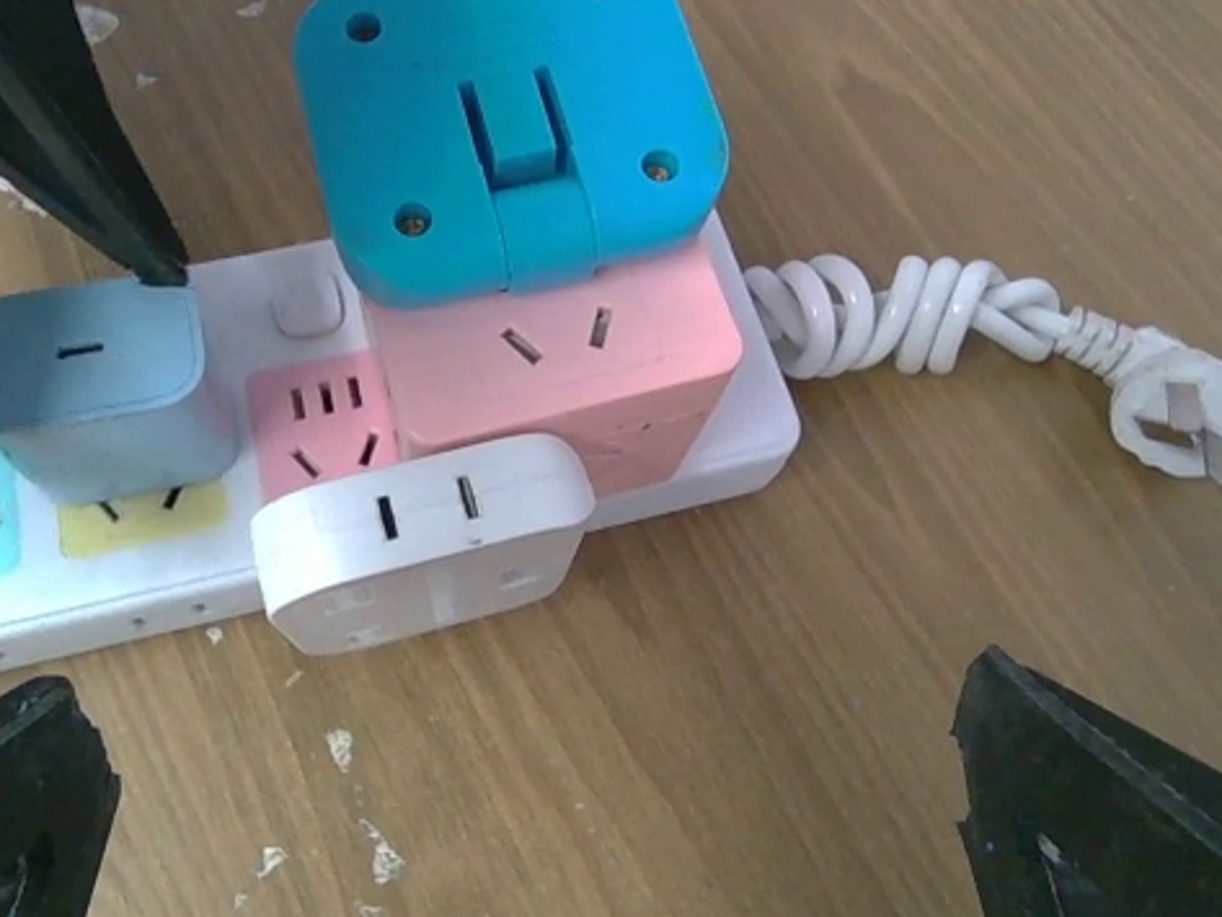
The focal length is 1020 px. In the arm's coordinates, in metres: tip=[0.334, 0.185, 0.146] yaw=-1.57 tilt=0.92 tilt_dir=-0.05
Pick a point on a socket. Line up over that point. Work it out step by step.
Socket: pixel (321, 417)
Where the gripper would land: (491, 816)
Error right in the picture ~ -0.038 m
Error up in the picture ~ 0.079 m
Picture right, in the arm's axes = (cos(yaw), sin(yaw)) = (cos(-1.57), sin(-1.57)) = (0.001, -1.000)
Picture up, in the arm's axes = (-sin(yaw), cos(yaw)) = (1.000, 0.001)
Move = error right * picture right + error up * picture up = -0.038 * (0.001, -1.000) + 0.079 * (1.000, 0.001) = (0.079, 0.038) m
Target = tip + move = (0.334, 0.185) + (0.079, 0.038) = (0.413, 0.223) m
Length of the move = sqrt(0.079**2 + 0.038**2) = 0.088 m
Lined up to begin with (within 0.02 m)? 0.088 >= 0.02, so no
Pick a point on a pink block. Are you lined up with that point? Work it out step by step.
Pink block: pixel (618, 360)
Where the gripper would land: (491, 816)
Error right in the picture ~ 0.018 m
Error up in the picture ~ 0.064 m
Picture right, in the arm's axes = (cos(yaw), sin(yaw)) = (cos(-1.57), sin(-1.57)) = (0.001, -1.000)
Picture up, in the arm's axes = (-sin(yaw), cos(yaw)) = (1.000, 0.001)
Move = error right * picture right + error up * picture up = 0.018 * (0.001, -1.000) + 0.064 * (1.000, 0.001) = (0.064, -0.018) m
Target = tip + move = (0.334, 0.185) + (0.064, -0.018) = (0.398, 0.167) m
Length of the move = sqrt(0.064**2 + (-0.018)**2) = 0.066 m
Lined up (within 0.02 m)? 0.066 >= 0.02, so no
